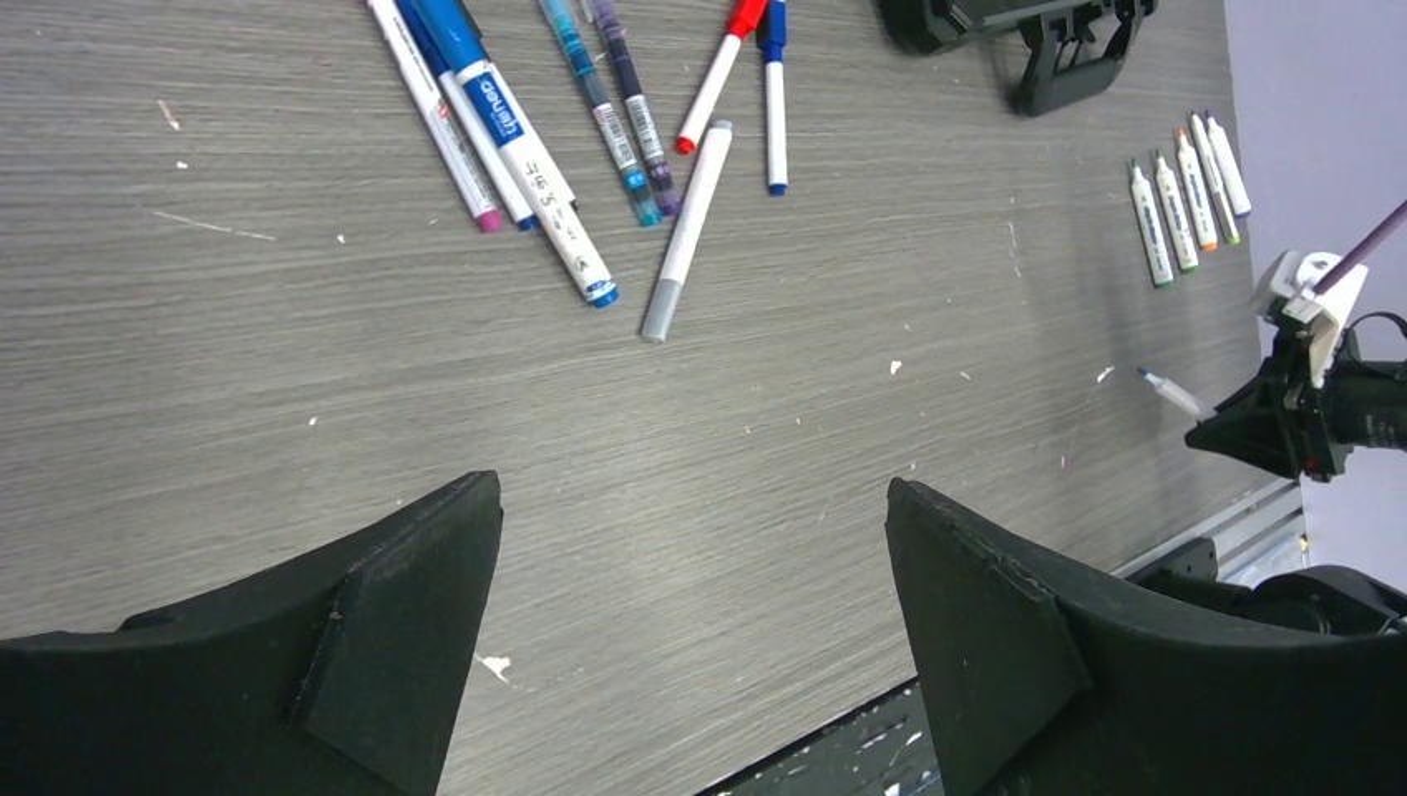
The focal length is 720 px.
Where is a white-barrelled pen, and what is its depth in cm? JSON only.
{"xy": [720, 133], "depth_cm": 36.6}
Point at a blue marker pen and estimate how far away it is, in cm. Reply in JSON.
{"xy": [774, 82], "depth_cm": 38.6}
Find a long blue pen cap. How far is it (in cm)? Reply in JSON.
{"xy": [457, 48], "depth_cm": 28.4}
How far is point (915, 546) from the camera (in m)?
0.128
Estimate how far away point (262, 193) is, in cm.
26.9
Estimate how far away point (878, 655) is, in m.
0.427
